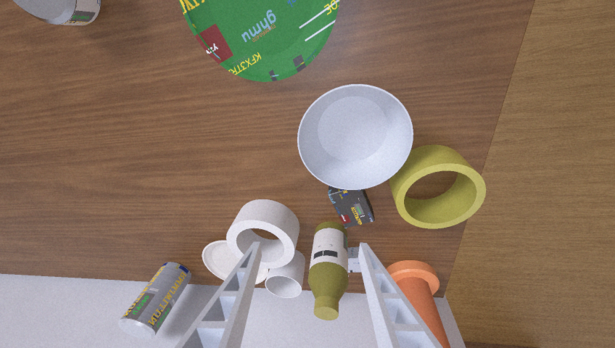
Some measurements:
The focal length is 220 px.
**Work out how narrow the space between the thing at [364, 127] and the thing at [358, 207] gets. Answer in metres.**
0.012 metres.

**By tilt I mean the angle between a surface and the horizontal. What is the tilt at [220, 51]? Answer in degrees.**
26°.

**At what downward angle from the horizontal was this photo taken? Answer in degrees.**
58°.

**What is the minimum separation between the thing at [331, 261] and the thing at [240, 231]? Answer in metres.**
0.026 metres.

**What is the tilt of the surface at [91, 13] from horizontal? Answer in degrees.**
90°.

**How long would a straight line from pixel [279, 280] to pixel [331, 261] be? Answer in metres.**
0.164 metres.

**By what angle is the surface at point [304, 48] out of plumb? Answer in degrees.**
68°.

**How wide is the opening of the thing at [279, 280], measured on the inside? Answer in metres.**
0.060 metres.

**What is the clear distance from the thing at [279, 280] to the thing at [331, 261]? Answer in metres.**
0.048 metres.

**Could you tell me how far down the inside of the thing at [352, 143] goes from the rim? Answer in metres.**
0.037 metres.

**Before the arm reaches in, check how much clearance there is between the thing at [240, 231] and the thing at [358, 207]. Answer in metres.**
0.075 metres.

